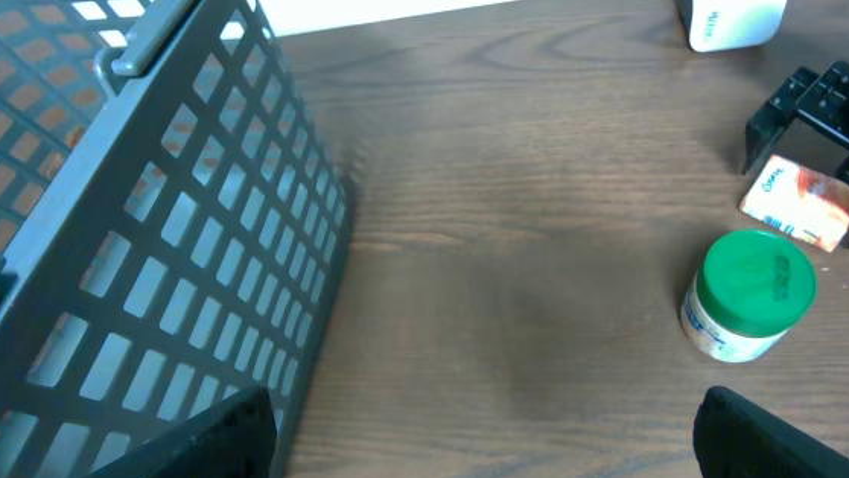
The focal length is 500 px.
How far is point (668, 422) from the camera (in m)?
0.351
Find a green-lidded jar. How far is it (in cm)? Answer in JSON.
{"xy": [749, 297], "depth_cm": 29.6}
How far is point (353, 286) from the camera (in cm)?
44.7
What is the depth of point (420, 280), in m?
0.439
